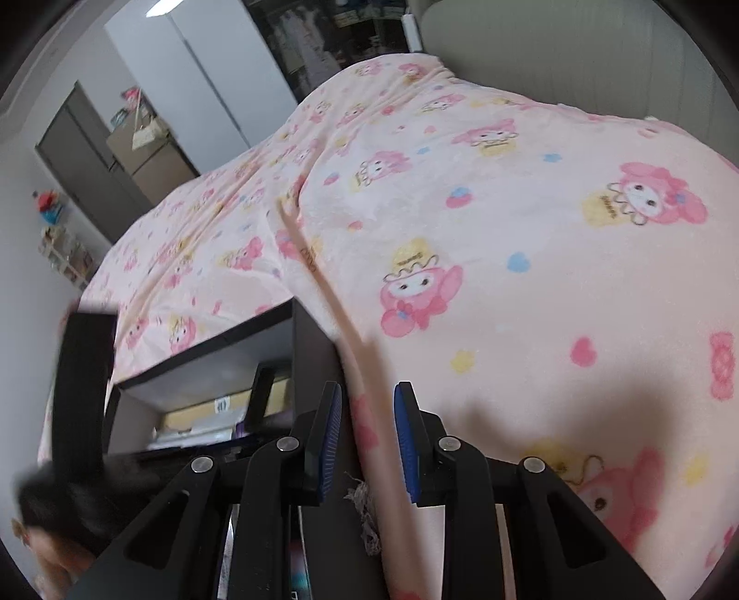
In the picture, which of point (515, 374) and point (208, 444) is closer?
point (515, 374)

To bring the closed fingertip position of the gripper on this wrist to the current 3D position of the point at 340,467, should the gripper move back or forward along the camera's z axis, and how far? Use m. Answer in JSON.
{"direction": "forward", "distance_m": 0.028}

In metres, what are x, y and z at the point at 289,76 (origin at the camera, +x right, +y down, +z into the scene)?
(-0.449, -1.400, 1.181)

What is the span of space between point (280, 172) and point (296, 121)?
343 mm

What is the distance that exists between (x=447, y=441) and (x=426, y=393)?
119 millimetres

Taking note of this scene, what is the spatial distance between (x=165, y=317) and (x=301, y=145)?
1.688 feet

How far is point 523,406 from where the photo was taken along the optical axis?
14.0 centimetres

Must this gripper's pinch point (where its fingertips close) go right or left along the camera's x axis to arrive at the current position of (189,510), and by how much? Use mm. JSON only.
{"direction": "left", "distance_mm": 43}

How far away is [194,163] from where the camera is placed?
55.80 inches

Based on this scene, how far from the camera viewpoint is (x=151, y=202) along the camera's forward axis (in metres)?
1.535

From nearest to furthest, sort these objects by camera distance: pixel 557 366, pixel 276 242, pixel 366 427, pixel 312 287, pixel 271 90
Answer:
pixel 557 366 < pixel 366 427 < pixel 312 287 < pixel 276 242 < pixel 271 90

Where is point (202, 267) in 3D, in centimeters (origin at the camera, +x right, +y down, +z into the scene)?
(-31.7, -9.5, 48.3)

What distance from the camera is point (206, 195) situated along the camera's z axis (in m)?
0.694

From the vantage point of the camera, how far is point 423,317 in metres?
0.223

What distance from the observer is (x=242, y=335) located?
0.213 meters

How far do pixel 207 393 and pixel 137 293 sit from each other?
493 mm

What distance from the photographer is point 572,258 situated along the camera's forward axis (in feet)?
0.479

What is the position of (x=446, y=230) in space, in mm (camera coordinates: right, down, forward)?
(73, -78, 244)

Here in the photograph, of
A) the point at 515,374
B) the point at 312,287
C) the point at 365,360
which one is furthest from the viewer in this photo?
the point at 312,287

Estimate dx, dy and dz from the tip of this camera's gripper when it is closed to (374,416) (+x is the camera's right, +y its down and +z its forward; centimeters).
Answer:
(0.5, 3.9, 7.7)

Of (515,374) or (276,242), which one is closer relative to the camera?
(515,374)

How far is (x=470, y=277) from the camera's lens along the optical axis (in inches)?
8.04

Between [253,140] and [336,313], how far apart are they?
1.713 m

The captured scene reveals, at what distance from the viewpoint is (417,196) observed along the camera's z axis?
0.955 ft

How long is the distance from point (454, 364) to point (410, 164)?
26.9cm

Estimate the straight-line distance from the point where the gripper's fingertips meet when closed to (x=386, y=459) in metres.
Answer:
0.087

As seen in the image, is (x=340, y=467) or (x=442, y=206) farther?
(x=442, y=206)
